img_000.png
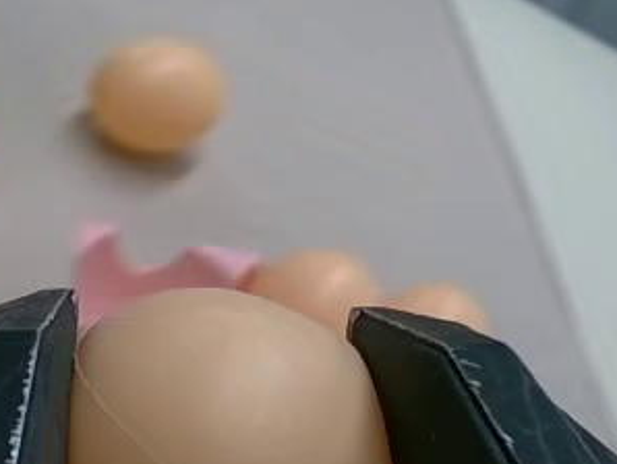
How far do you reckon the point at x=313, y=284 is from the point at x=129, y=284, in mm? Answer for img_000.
51 millimeters
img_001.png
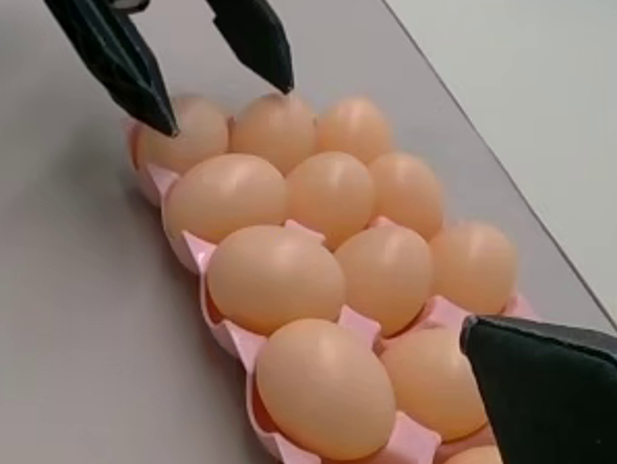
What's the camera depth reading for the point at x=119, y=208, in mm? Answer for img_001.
354 millimeters
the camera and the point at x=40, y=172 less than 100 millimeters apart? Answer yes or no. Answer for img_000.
no
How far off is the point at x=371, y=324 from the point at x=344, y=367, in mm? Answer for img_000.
7 millimeters
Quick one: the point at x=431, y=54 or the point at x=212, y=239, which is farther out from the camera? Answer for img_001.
the point at x=431, y=54
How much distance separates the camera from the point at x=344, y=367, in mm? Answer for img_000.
90 millimeters
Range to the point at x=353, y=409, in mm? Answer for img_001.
258 millimeters
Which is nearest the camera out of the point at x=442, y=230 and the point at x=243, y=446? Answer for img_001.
the point at x=243, y=446
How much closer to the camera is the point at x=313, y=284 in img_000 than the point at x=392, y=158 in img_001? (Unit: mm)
150 millimeters
